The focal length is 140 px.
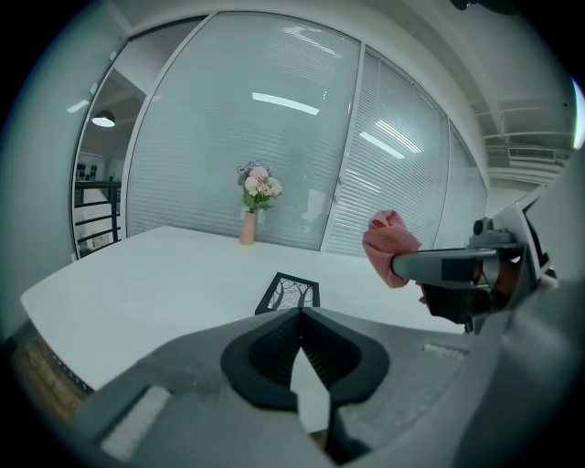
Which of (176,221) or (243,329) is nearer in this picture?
(243,329)

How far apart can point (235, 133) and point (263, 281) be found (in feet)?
1.992

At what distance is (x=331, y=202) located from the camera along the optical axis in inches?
25.30

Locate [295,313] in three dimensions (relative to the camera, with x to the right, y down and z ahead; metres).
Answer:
(0.001, 0.061, 0.099)

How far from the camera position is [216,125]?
1.526 feet

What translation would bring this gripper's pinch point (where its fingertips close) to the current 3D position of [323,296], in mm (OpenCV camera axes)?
(62, 93, 202)

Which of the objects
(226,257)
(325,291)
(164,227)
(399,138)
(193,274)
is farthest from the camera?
(399,138)

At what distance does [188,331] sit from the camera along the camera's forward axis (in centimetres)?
14.0

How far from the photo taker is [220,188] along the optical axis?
1.779 feet

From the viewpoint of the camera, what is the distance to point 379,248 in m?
0.135

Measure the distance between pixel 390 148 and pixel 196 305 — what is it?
1.043m

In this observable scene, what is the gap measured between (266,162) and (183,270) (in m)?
0.510

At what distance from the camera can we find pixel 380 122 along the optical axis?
1.882 ft

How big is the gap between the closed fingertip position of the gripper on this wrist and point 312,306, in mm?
168

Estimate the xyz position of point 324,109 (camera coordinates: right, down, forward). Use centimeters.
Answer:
(14.9, -61.3, 52.2)

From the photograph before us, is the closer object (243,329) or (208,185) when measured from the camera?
(243,329)

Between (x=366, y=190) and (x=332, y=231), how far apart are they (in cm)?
29.0

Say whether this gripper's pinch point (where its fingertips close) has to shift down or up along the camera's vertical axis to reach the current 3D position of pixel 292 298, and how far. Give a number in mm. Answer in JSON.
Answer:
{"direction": "down", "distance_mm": 75}

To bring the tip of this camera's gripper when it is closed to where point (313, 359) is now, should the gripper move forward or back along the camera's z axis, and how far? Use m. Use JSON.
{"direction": "back", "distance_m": 0.022}

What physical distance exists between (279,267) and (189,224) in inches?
18.99

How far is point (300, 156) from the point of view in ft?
1.865

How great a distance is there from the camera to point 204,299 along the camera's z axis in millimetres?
207

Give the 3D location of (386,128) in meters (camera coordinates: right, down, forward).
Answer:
(0.528, -0.617, 0.586)

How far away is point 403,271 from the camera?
0.369 ft

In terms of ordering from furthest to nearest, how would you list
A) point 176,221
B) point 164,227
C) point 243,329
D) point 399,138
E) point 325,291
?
point 399,138, point 176,221, point 164,227, point 325,291, point 243,329

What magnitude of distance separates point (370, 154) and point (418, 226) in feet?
2.068

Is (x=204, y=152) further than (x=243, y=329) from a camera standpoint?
Yes
